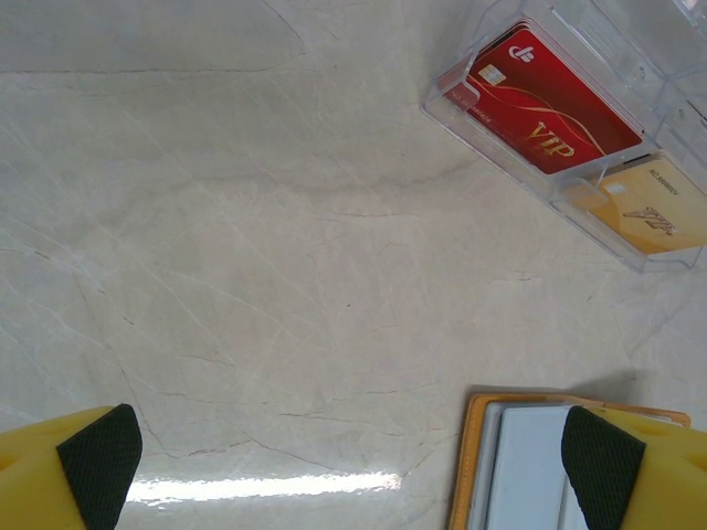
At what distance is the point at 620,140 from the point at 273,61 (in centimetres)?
16.6

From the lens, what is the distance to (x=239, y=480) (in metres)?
0.20

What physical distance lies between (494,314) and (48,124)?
0.23 metres

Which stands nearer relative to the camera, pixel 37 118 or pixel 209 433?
pixel 37 118

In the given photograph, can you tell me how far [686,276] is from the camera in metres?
0.31

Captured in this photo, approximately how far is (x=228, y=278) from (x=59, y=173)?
7.4 centimetres

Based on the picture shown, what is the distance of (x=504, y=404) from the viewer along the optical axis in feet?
0.79

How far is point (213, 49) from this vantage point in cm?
17.9

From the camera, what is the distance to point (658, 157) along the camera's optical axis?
20.9cm

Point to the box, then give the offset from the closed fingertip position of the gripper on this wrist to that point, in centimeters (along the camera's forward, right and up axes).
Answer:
(645, 50), offset (18.6, 19.3, 17.6)

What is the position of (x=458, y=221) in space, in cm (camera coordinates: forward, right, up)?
(23.3, 6.0, 2.4)

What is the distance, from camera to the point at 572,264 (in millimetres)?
268

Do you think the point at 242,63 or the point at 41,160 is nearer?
the point at 41,160

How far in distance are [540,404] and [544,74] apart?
0.591ft

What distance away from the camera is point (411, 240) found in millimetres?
222

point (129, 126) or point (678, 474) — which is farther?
point (129, 126)

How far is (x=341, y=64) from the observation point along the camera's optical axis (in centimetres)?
20.1

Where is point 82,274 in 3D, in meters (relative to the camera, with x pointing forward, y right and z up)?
(0.166, -0.103, -0.003)
